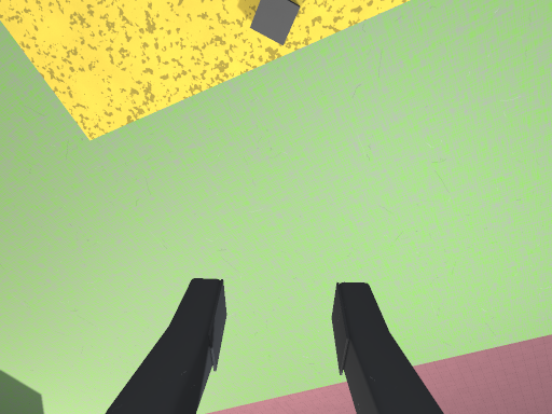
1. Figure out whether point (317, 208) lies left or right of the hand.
Right, no doubt.
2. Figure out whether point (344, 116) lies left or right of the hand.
Right, no doubt.
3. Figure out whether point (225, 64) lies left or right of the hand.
Left, no doubt.
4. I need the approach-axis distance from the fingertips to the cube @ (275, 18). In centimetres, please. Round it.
Approx. 22 centimetres.
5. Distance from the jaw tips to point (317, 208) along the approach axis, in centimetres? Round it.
25 centimetres in the pointing direction.
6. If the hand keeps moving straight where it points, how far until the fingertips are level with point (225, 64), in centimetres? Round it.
Close to 25 centimetres.
